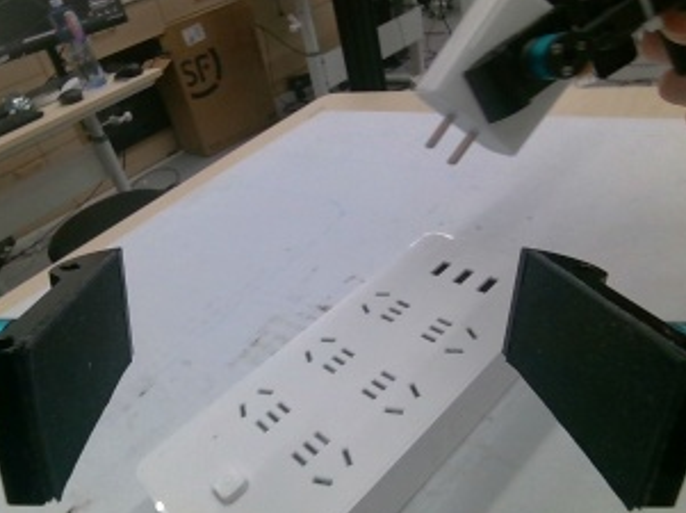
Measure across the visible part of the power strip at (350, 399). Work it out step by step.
Physical size ≈ 8.9 cm
Opposite edges: (300, 336), (419, 486)
Size in the image = √((419 - 300)² + (486 - 336)²) = 191 px
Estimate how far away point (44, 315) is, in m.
0.07
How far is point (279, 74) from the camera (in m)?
2.85
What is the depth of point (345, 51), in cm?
142.3
